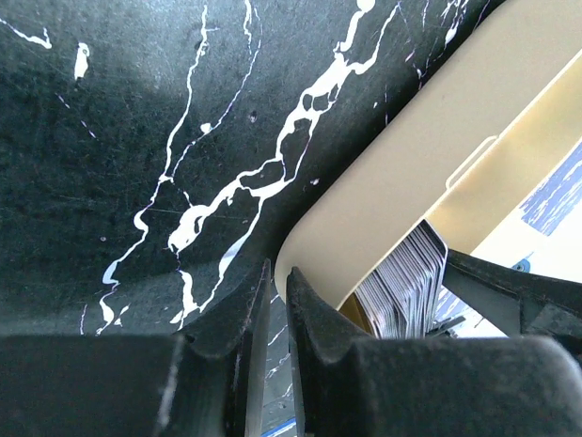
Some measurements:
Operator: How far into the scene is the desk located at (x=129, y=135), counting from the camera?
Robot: About 0.096 metres
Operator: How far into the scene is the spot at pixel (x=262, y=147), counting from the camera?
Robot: About 0.127 metres
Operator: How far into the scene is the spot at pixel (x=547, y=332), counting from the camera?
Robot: About 0.152 metres
